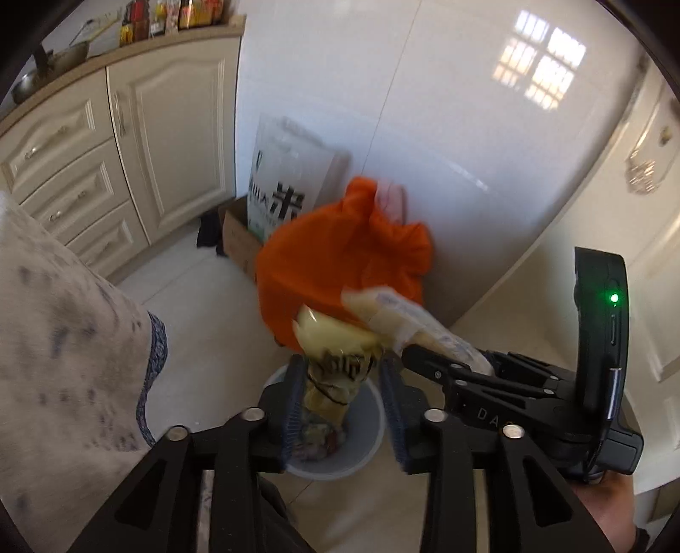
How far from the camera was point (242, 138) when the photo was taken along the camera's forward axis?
76.3 cm

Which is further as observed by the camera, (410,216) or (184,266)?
(184,266)

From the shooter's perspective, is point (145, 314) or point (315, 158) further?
point (315, 158)

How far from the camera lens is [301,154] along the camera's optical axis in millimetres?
521

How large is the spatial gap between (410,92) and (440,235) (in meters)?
0.312

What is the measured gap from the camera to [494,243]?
0.469 m

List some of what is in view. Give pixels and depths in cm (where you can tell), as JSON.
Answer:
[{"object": "gold snack bag", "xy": [336, 366]}, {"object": "orange bag", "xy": [340, 264], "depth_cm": 54.1}, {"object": "grey bin", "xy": [374, 443], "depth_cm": 45.0}]

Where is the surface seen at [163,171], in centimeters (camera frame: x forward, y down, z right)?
(64.6, -41.0, -57.5)

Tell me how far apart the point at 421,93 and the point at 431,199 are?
0.225 metres

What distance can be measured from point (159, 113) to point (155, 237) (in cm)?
46.1

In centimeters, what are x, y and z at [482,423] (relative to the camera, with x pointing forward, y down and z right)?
(10.5, 5.9, 6.7)

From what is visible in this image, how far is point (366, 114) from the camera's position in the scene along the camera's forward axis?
46.9cm

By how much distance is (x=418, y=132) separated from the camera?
43.0 cm

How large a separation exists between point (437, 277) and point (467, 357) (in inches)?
18.78

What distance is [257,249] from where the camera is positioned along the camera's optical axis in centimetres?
76.2

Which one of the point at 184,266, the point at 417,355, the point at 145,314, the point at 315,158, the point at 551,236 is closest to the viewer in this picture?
the point at 417,355

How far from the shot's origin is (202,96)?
0.553 meters

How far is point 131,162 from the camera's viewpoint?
0.519 metres
